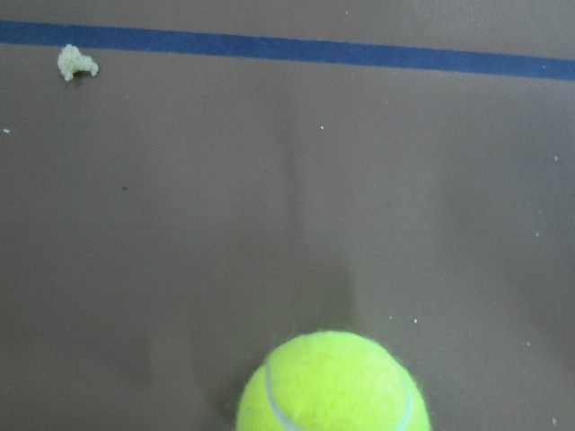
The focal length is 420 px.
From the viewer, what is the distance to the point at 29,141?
178 mm

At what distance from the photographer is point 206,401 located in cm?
18.1

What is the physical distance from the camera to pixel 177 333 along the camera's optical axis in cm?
18.1

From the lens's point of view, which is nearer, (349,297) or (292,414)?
(292,414)

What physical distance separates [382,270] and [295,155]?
6.5 centimetres

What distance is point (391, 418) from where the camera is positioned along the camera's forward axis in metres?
0.126

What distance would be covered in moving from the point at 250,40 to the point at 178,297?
0.118 m

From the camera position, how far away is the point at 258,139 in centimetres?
18.5

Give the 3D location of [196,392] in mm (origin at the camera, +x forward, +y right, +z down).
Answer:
(181, -39, 76)

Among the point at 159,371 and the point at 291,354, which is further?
the point at 159,371

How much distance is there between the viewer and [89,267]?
0.179m

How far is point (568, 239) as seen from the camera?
19.4cm

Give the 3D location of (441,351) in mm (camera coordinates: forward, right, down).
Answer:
(189, 70, 61)

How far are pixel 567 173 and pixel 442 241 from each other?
6.8 centimetres

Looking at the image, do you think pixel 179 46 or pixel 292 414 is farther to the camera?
pixel 179 46

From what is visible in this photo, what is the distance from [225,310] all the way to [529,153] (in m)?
0.156

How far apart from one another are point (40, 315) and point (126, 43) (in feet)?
0.403

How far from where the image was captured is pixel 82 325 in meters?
0.178

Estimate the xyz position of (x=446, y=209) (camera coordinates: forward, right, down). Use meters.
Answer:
(0.190, 0.072, -0.003)

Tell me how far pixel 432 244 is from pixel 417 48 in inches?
3.54

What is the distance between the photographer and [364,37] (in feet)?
0.619
